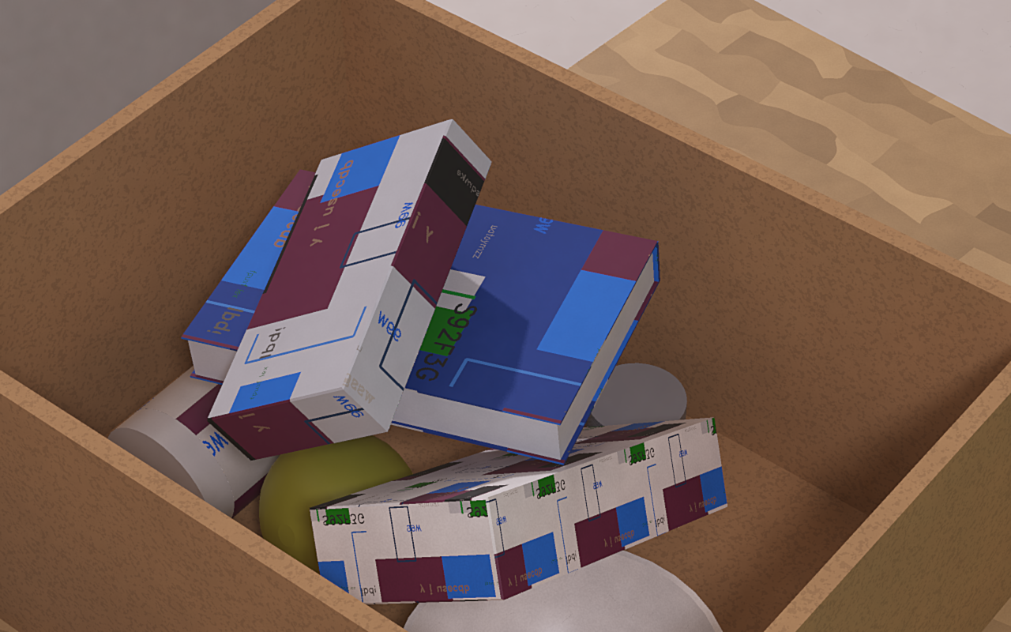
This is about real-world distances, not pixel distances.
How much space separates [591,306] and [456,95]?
0.172 m

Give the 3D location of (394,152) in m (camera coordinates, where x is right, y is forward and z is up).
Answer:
(-0.047, 1.052, 0.070)

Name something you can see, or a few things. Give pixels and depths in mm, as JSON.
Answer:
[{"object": "box", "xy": [351, 294], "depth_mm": 999}]

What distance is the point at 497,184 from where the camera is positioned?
1186 mm

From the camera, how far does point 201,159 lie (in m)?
1.150

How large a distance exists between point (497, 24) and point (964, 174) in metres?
1.244

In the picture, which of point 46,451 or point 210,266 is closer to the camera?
point 46,451

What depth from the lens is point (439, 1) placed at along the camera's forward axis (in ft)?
8.364

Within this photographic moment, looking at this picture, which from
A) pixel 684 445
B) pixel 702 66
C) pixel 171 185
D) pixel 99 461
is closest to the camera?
pixel 99 461

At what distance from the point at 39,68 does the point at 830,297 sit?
683mm

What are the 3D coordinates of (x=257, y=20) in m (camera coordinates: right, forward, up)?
(-0.115, 1.146, 0.137)

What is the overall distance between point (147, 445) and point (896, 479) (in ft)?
1.109

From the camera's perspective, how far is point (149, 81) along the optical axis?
5.459 ft

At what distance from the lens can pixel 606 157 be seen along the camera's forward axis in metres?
1.122

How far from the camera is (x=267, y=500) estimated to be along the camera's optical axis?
108.6 centimetres

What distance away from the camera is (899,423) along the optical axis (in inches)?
43.13

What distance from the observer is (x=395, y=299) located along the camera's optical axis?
992mm
